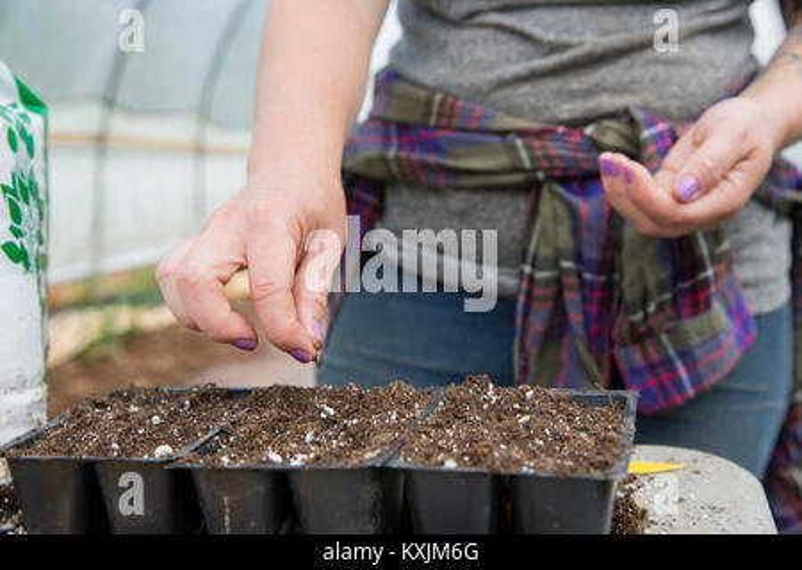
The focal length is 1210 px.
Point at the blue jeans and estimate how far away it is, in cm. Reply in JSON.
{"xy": [489, 342], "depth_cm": 94.8}
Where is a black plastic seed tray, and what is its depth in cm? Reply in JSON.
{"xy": [302, 496], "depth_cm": 67.6}
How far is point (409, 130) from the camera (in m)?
0.949
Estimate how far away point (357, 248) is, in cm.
98.0
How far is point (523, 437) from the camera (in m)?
0.696
